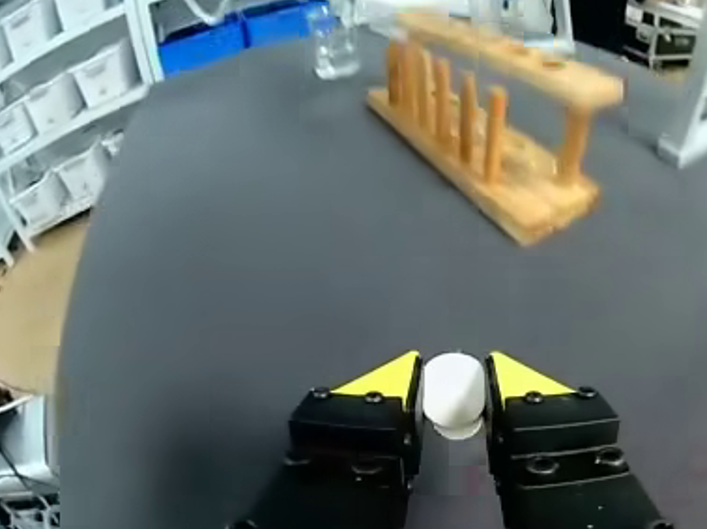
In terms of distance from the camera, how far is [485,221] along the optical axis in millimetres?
227

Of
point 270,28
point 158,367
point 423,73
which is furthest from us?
point 270,28

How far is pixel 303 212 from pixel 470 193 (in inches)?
4.40

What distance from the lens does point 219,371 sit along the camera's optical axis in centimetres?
18.9

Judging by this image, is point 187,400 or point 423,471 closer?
point 423,471

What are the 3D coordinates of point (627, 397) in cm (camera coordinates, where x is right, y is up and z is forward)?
(11.2, -6.2, 13.3)

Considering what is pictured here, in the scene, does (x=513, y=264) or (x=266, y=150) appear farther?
(x=266, y=150)

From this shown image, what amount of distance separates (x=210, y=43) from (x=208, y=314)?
1702 mm

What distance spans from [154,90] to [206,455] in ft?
2.178

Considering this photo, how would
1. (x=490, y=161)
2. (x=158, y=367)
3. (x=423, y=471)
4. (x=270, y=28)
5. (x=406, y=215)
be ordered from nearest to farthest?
(x=423, y=471)
(x=158, y=367)
(x=490, y=161)
(x=406, y=215)
(x=270, y=28)

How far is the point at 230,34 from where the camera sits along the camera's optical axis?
149.1cm

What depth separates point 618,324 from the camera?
157 millimetres

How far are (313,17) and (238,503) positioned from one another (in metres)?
0.481

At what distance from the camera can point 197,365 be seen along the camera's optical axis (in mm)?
193

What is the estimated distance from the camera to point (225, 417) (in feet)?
0.560

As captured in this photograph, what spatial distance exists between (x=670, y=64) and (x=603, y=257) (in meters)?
3.649

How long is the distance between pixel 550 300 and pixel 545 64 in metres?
0.136

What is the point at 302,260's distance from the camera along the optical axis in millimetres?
233

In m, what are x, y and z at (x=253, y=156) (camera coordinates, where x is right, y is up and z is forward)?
(-0.093, 0.093, 0.340)

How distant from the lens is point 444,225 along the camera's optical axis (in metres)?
0.232

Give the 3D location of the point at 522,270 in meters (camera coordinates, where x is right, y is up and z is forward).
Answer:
(0.089, -0.004, 0.196)

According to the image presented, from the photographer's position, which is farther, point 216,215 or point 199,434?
point 216,215

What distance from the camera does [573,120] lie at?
0.179 meters
